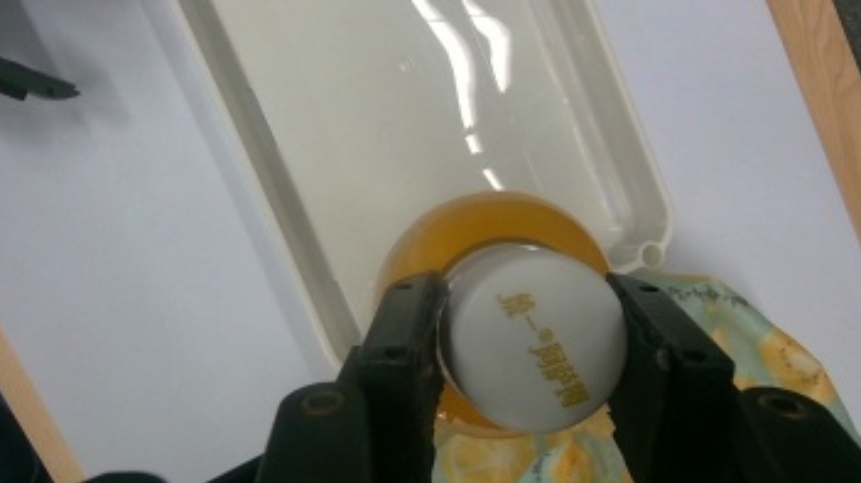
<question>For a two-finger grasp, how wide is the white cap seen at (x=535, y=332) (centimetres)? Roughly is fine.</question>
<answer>3</answer>
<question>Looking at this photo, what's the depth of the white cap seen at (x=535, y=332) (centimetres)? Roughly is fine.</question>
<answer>9</answer>
